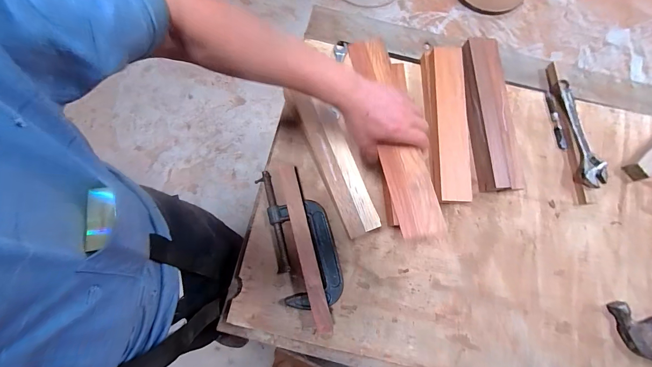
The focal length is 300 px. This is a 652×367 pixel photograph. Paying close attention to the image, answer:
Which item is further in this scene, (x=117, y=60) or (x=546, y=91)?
(x=546, y=91)

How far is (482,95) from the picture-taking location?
0.638 m

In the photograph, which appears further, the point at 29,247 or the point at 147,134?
the point at 147,134

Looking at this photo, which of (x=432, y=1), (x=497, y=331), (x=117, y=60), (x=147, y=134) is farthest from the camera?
(x=432, y=1)

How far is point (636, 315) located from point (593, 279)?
0.095 meters

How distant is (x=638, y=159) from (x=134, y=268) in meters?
0.905

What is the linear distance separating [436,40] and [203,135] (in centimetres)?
103.6

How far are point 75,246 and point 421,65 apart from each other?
0.664m

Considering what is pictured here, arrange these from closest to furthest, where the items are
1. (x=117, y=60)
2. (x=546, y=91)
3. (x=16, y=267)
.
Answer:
(x=16, y=267) < (x=117, y=60) < (x=546, y=91)

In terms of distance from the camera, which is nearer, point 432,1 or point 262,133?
point 262,133

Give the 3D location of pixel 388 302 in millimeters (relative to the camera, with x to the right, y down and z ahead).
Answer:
(121, 230, 587)

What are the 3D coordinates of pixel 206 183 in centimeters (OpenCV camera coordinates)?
(-52.1, -0.1, 133.1)

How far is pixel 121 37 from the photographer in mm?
260

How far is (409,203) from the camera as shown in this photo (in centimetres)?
42.6

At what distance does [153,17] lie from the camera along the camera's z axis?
0.289 meters

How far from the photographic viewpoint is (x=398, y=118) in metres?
0.408

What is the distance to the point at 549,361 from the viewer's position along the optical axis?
56.8cm

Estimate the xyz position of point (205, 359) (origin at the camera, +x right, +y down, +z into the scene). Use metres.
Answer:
(-0.476, 0.697, 1.204)

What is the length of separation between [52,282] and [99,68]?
6.71 inches

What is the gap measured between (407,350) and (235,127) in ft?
3.754

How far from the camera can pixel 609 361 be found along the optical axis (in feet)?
1.868

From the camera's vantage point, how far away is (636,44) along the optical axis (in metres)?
1.589

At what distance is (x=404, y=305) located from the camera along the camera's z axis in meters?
0.588
